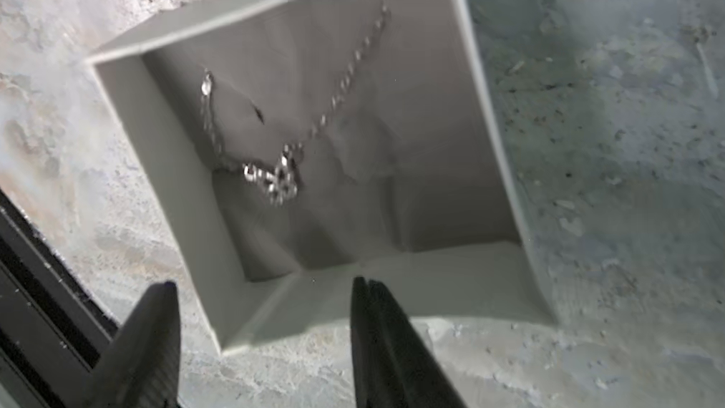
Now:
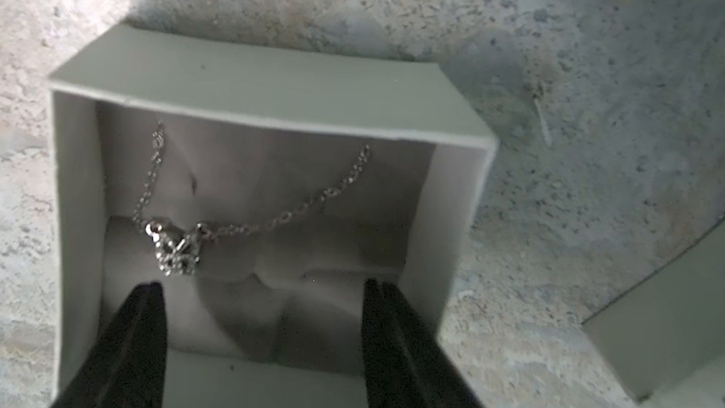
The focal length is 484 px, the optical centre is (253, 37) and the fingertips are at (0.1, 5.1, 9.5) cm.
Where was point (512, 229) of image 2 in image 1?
[669, 191]
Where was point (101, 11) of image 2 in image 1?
out of view
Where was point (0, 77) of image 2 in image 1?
[160, 11]
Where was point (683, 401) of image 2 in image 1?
out of view
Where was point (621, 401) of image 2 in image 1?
out of view
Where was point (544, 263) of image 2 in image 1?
[709, 235]
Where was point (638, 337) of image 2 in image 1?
out of view
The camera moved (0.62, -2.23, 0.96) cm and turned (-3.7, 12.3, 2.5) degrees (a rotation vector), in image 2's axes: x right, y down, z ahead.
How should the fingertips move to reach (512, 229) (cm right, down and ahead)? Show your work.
In image 1: (669, 191)
Lens distortion: small
Corrected for the turn = (669, 191) rotated by (3.7, -12.3, -2.5) degrees = (514, 125)
Shift in y = 125 − 229 = -104 px
Pixels from centre = 125 − 37 = 88 px
Depth = (focal length × move down − pixels from centre × move ahead) ÷ shift = (484 × (-2.23) − 88 × 0.96) ÷ (-104) = (-1079.32 − 84.48) ÷ (-104) = -1163.8 ÷ (-104) = 11.2 cm
Right of the camera ≈ 6.0 cm
Down from the camera ≈ 4.1 cm
From the fingertips = (right, down, depth) − fingertips = (6.0, 4.1, 11.2) − (0.1, 5.1, 9.5) = (5.9, -1.0, 1.7) cm
Between the fingers? no
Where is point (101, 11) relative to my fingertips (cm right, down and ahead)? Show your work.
In image 1: out of view, so can't triangulate
Depth ≈ 10.9 cm
Right of the camera = (x − centre x) × depth ÷ focal length = (101 − 253) × 10.9 ÷ 484 = -3.4 cm
Down from the camera = (y − centre y) × depth ÷ focal length = (11 − 37) × 10.9 ÷ 484 = -0.6 cm
From the fingertips = (right, down, depth) − fingertips = (-3.4, -0.6, 10.9) − (0.1, 5.1, 9.5) = (-3.5, -5.7, 1.4) cm
Between the fingers? no
